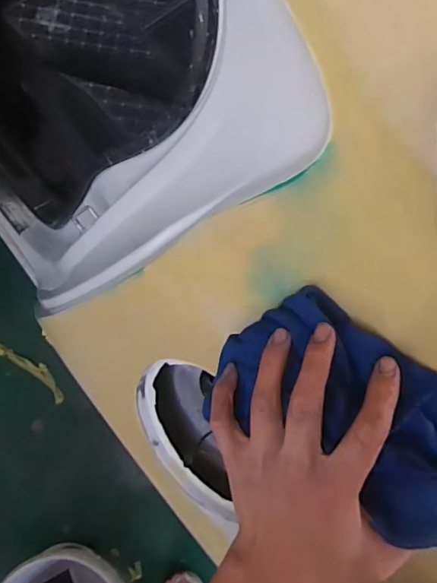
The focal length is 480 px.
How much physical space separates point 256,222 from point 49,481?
1.625m

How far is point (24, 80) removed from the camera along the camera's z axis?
1070 mm

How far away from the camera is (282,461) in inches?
12.32

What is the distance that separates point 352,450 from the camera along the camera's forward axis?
302mm

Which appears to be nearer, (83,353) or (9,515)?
(83,353)

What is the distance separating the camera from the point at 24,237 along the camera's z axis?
116.4 centimetres

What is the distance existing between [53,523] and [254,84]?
1.715 meters

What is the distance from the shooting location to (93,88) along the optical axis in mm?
981

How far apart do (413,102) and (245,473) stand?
0.831ft

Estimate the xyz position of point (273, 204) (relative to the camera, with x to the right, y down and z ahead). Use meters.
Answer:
(0.039, -0.063, 0.342)

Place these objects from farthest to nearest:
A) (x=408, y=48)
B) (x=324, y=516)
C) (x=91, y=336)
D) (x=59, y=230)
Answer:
(x=59, y=230) > (x=91, y=336) > (x=324, y=516) > (x=408, y=48)

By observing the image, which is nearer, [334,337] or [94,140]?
[334,337]

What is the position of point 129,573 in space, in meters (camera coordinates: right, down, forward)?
(-0.224, 0.695, 1.201)

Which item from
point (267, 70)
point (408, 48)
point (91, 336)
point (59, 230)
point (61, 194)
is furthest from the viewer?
point (61, 194)

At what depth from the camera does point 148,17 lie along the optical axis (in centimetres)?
105.8

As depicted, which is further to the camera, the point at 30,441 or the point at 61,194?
the point at 30,441

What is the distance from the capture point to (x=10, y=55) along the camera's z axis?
106.6 centimetres

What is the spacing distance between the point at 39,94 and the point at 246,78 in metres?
0.874

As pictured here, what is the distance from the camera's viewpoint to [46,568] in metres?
1.043

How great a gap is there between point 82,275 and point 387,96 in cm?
46.9

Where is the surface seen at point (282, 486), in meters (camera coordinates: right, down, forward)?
(0.040, 0.124, 0.313)

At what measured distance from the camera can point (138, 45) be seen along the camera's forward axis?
1030mm

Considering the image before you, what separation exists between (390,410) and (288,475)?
7.6 cm
